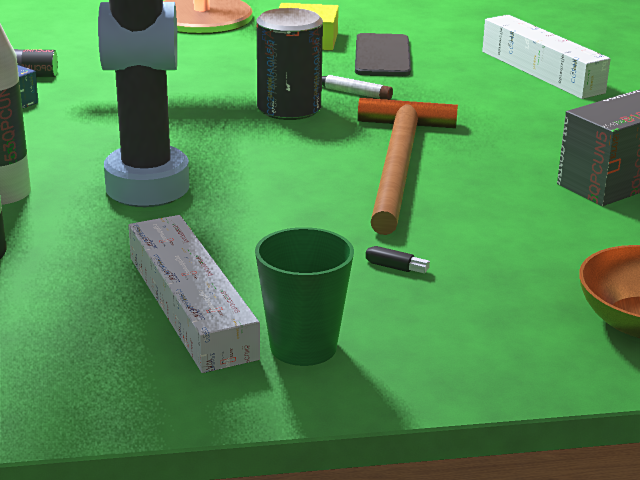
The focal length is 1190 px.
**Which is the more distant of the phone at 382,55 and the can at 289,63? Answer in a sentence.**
The phone is more distant.

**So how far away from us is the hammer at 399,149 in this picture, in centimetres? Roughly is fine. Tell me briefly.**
Looks like 121 cm.

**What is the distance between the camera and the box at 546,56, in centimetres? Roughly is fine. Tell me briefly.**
Somewhere near 145 cm.

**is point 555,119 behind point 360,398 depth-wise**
yes

